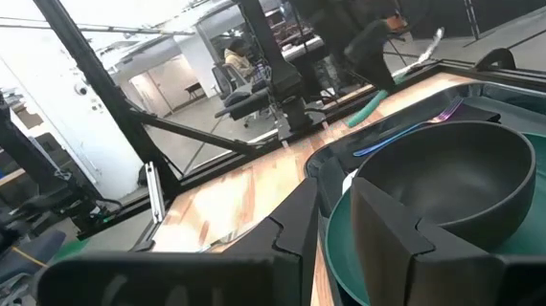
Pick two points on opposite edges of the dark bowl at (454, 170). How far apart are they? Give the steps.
Actual size ~ 13.8 cm
Edges: (399, 138), (530, 206)
Size in pixels = sqrt((530 - 399)**2 + (206 - 138)**2) = 148 px
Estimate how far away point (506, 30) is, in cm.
355.2
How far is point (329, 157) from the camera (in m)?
0.57
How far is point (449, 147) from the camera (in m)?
0.33
